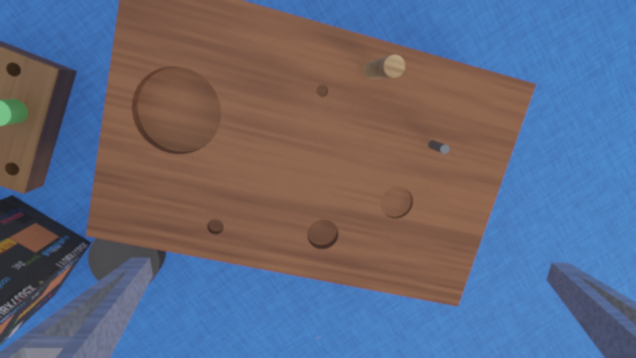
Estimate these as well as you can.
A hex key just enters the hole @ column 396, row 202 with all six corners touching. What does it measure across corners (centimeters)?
1.8 cm

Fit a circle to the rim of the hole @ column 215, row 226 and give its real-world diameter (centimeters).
0.9 cm

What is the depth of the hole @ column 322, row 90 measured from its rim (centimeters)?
0.4 cm

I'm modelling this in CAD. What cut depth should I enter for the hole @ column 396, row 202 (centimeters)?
0.3 cm

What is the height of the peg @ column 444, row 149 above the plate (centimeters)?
1.7 cm

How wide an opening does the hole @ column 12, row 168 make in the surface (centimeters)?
0.8 cm

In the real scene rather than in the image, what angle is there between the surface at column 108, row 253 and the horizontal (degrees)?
0°

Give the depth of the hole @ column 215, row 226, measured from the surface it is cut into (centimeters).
0.5 cm

